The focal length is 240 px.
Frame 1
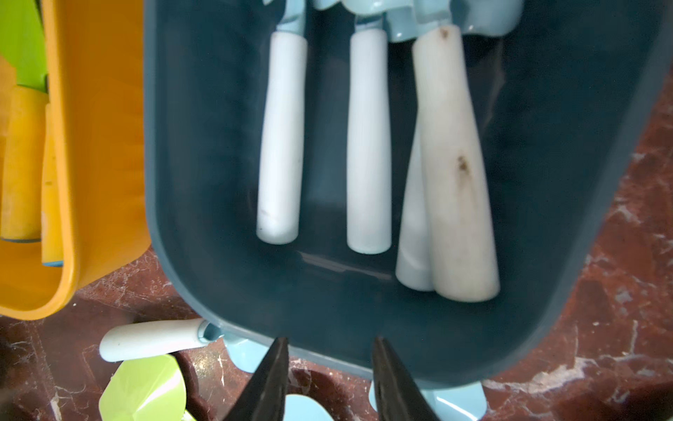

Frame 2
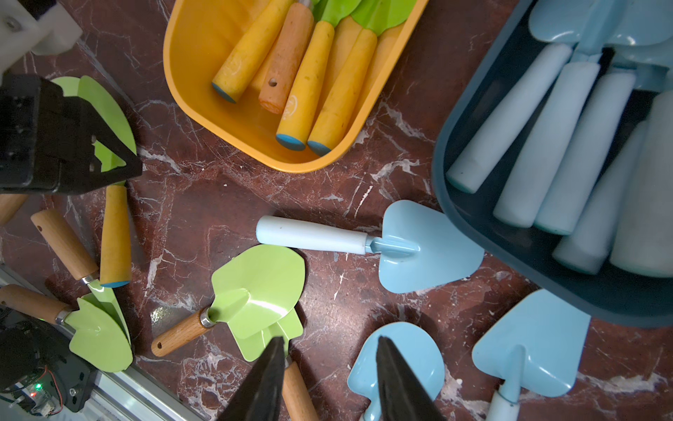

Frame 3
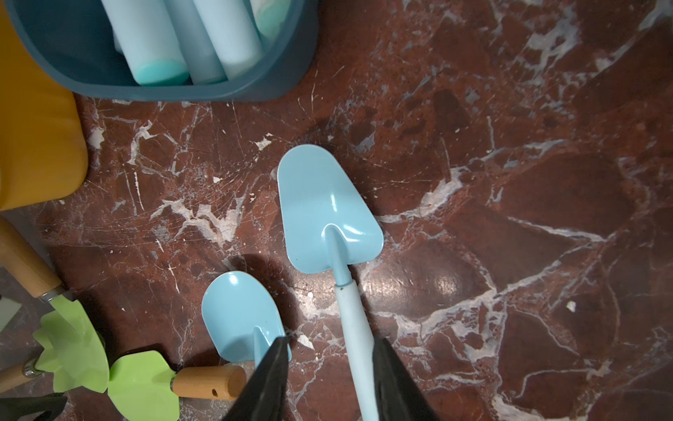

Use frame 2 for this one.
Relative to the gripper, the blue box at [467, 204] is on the right.
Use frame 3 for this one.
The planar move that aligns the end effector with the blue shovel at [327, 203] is 3 millimetres to the left and 16 millimetres up.
